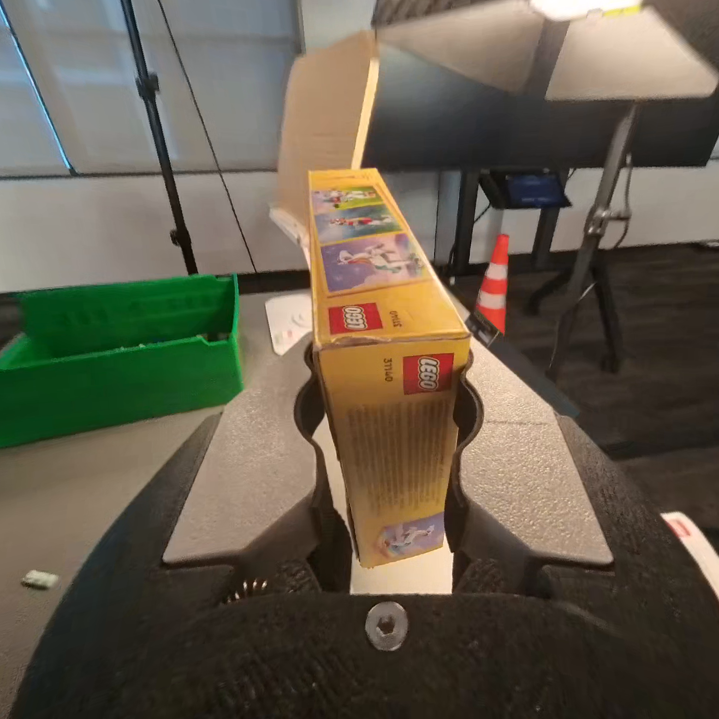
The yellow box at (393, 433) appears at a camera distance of 0.125 metres.
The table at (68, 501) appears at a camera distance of 0.374 metres.
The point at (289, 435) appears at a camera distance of 0.089 metres.
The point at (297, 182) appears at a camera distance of 0.580 metres.
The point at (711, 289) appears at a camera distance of 2.574 metres.
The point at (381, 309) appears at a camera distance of 0.115 metres.
